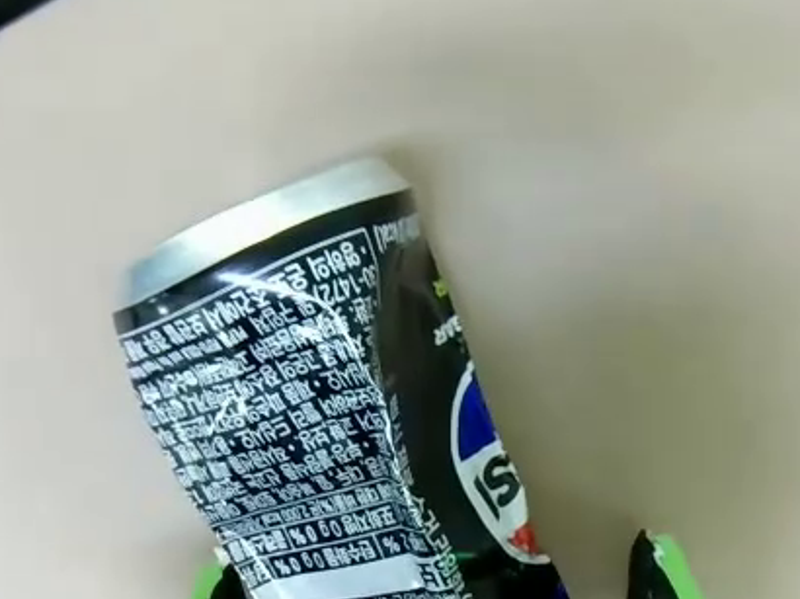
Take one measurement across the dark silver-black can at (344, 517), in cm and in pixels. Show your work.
True size: about 5.1 cm
Endpoints: (226, 563), (506, 454)
Size in the image = sqrt((506 - 226)^2 + (563 - 454)^2) = 300 px
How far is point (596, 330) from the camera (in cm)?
13.6
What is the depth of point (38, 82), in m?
0.130
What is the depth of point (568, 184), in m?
0.129
